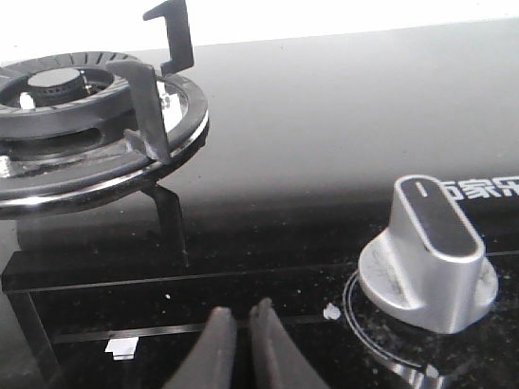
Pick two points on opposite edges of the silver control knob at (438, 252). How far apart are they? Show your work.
Real span ≈ 4.0 cm
Edge pixels: (405, 323), (460, 208)
Span in the image = √((460 − 405)² + (323 − 208)²) = 127 px
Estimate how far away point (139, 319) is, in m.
0.178
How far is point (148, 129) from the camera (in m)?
0.251
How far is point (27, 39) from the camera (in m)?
0.530
